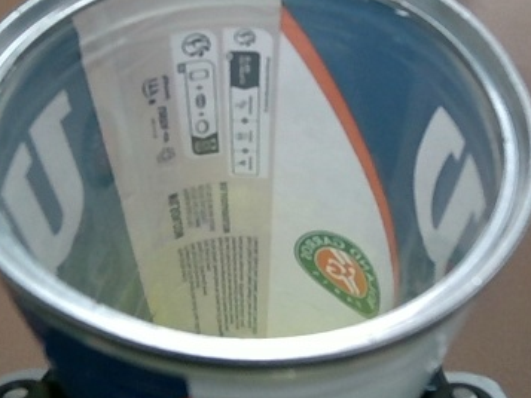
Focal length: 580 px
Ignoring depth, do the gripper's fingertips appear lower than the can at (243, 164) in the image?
yes
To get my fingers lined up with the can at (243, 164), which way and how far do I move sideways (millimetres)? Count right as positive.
-4
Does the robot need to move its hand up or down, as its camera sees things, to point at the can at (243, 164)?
up
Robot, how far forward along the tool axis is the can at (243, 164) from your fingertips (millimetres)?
12
